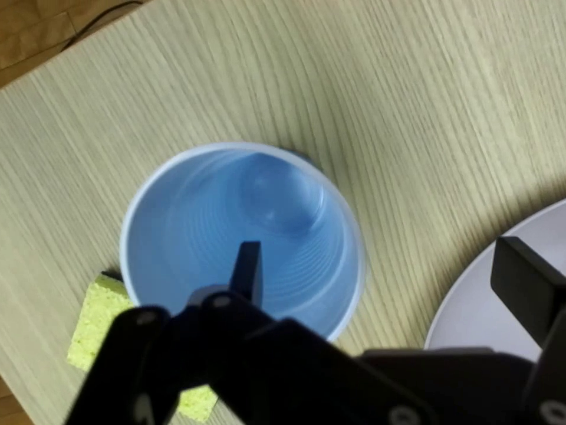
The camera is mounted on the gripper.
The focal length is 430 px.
The straight-line distance between the surface at (377, 160) and the surface at (487, 63) is 8.1 centimetres.
The distance from the camera to the surface at (487, 63) comes out to 24.0 centimetres.
Looking at the surface at (86, 27) and the surface at (156, 56), what sits nearer the lens is the surface at (156, 56).
From the camera's viewpoint, the farther of the surface at (370, 241) and the surface at (370, 384) is the surface at (370, 241).
The surface at (156, 56) and the surface at (60, 159) are 9.7 centimetres apart.
The estimated depth of the surface at (60, 159) from the camera is 29.4 centimetres.
The surface at (377, 160) sits 26.3 centimetres from the camera.
